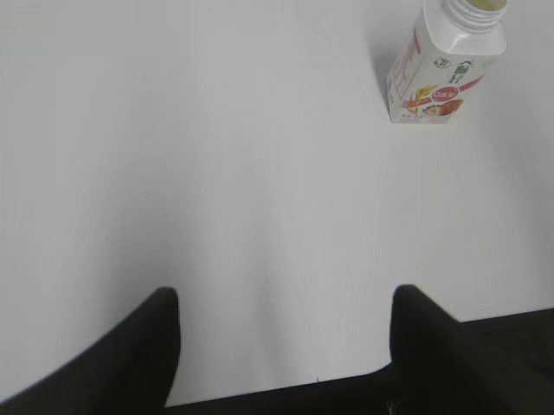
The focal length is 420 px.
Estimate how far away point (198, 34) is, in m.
0.414
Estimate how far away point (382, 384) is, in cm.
29.4
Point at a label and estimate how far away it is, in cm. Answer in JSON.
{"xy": [429, 81], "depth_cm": 30.9}
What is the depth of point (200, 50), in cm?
40.7
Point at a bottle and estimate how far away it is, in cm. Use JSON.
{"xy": [456, 39], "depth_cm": 27.4}
